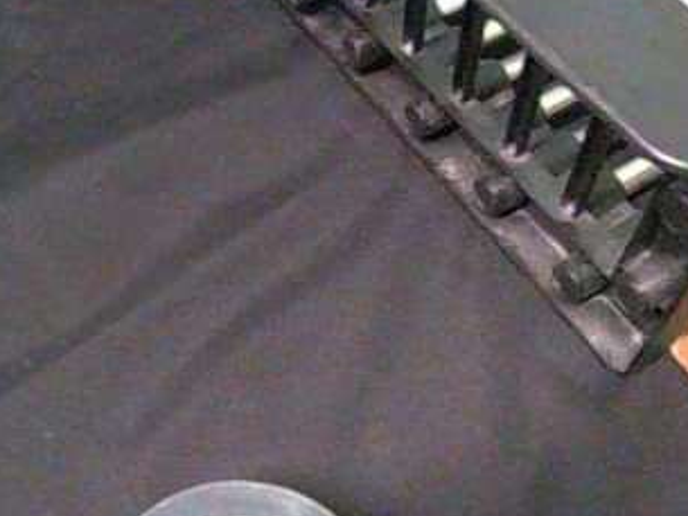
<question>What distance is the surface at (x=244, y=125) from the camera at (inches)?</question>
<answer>Close to 10.5 inches.</answer>
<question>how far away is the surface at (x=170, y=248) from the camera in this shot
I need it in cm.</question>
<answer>It's 24.2 centimeters away.</answer>
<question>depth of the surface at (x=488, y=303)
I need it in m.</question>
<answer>It's 0.231 meters away.</answer>
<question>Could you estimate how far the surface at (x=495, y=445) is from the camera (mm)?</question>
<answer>Roughly 209 millimeters from the viewpoint.</answer>
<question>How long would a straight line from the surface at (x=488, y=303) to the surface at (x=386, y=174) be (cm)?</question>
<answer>I'd say 5.0 centimeters.</answer>
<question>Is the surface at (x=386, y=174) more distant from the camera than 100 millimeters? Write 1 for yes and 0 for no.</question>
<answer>1</answer>
